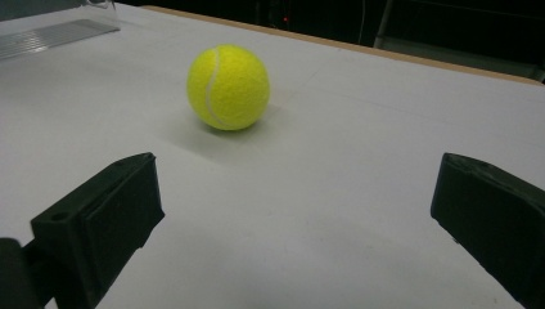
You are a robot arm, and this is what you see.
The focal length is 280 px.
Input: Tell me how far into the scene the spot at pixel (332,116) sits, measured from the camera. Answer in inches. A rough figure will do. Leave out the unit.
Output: 10
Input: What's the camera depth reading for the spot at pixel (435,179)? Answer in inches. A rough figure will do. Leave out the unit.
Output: 8
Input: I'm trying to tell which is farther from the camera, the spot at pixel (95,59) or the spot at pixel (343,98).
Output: spot at pixel (95,59)
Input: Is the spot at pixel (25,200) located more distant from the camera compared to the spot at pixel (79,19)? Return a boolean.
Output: False
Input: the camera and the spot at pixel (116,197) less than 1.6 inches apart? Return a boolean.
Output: False
